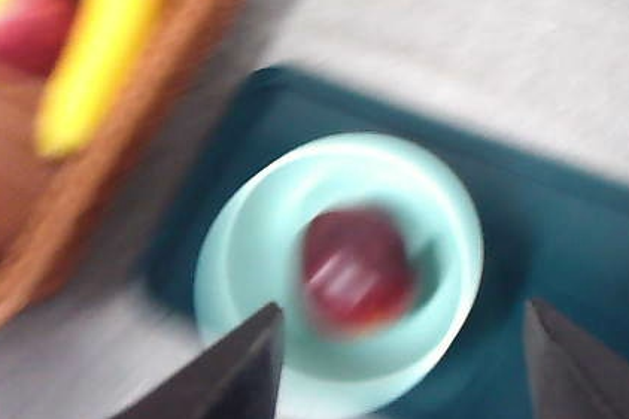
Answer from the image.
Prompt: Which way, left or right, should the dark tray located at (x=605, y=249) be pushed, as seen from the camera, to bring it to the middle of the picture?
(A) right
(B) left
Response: B

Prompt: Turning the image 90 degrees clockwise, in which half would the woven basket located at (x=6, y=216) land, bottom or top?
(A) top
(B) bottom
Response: A

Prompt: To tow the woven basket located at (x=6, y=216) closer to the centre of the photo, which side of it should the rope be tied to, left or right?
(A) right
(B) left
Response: A

